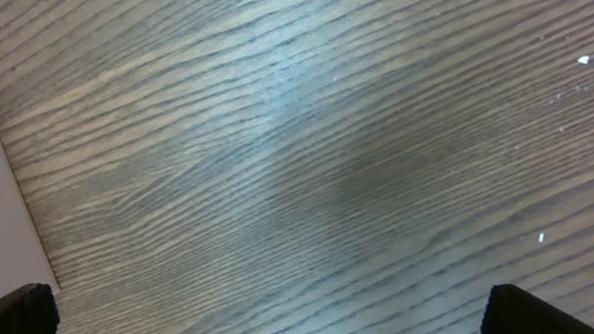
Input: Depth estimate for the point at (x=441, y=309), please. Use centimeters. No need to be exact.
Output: About 27 cm
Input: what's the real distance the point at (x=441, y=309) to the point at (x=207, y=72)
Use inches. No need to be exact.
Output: About 8 in
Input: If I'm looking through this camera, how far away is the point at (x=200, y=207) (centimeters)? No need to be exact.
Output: About 27 cm
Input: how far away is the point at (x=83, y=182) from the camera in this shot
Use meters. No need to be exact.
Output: About 0.28 m
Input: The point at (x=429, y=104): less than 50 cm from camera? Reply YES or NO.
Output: YES
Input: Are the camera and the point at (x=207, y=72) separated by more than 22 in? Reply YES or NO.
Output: NO
